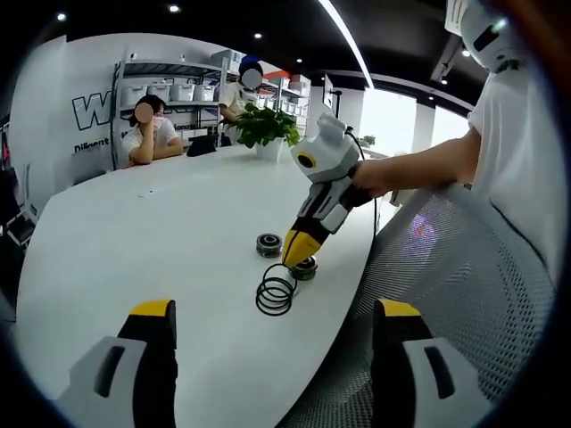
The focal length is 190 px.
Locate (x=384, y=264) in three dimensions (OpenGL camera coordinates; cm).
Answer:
(17.4, -8.0, -27.8)

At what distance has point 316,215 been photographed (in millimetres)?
227

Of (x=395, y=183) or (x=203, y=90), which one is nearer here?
(x=395, y=183)

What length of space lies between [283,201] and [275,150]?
0.54 meters

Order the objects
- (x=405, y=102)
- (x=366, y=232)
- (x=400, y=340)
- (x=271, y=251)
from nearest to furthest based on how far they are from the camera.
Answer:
(x=400, y=340)
(x=271, y=251)
(x=366, y=232)
(x=405, y=102)

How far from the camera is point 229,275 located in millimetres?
246

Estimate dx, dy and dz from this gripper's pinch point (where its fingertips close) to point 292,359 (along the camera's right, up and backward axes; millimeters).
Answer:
(7, -83, -33)

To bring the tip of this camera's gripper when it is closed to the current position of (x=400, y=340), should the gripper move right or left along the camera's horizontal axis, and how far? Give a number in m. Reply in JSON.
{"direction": "right", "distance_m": 0.051}

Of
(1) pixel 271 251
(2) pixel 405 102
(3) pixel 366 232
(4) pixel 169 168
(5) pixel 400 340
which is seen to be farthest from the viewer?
(2) pixel 405 102

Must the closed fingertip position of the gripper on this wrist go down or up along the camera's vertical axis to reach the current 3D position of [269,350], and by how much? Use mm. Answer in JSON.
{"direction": "down", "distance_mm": 77}

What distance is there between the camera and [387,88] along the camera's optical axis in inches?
159.25

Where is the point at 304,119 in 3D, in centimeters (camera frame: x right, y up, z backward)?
(61.1, 262.4, -453.2)

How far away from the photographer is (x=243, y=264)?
270 mm

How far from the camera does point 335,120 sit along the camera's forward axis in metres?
0.20

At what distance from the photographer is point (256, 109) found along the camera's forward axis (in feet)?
2.91

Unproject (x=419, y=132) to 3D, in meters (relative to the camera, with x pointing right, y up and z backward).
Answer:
(4.083, 2.514, -4.055)

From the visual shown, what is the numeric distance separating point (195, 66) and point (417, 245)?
2.83 metres

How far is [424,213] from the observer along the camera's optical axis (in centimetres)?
26.1

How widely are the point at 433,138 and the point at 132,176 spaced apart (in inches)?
253.17

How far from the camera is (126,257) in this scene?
0.23m

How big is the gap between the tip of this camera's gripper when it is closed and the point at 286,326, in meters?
0.09

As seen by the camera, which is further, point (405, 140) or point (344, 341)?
point (405, 140)

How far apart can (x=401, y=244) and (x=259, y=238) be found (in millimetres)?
242

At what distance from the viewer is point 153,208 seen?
1.280 feet

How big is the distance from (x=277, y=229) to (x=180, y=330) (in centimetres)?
25.2

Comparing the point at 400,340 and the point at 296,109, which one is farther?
the point at 296,109

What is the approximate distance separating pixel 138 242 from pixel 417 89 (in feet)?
20.94
